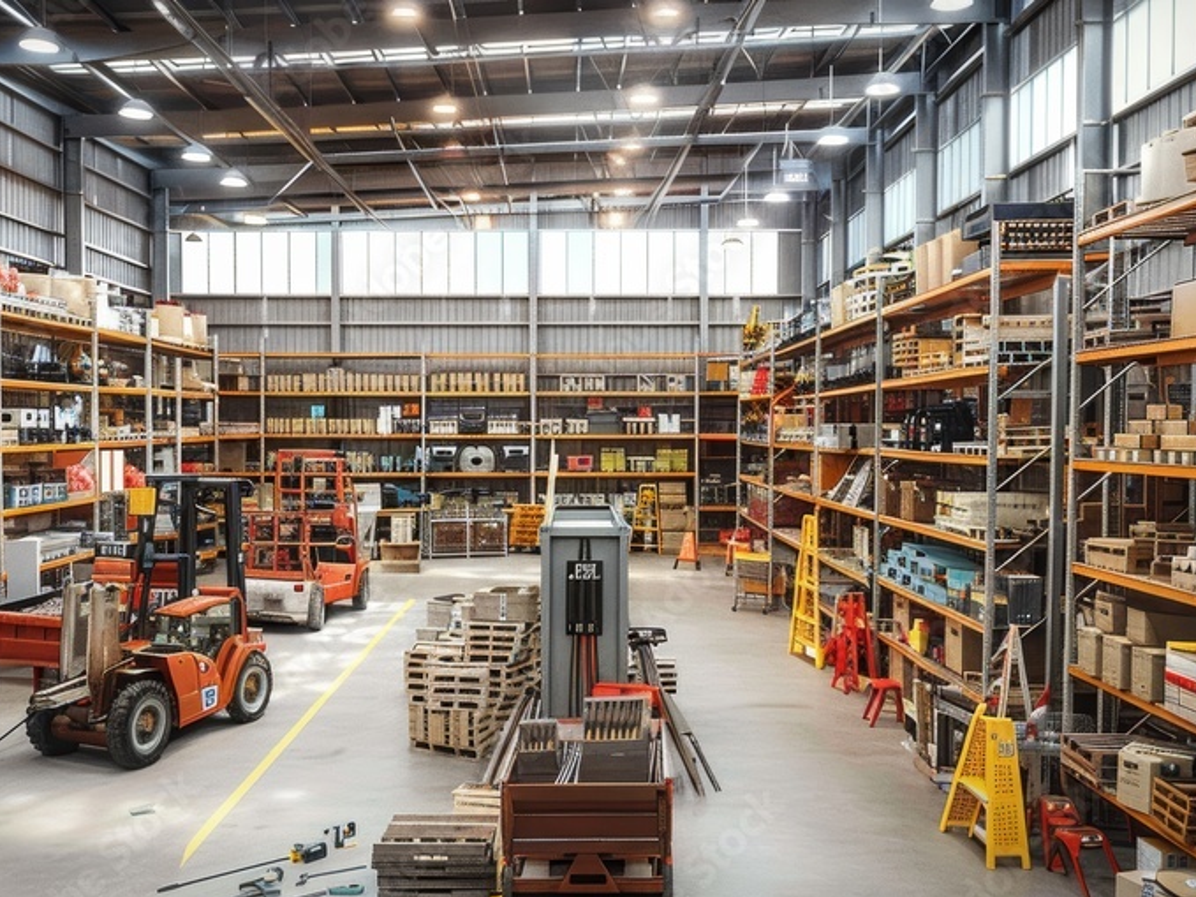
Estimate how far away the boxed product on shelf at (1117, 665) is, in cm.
744.5
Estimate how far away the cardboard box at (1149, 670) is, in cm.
706.6
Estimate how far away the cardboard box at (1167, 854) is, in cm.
674.6
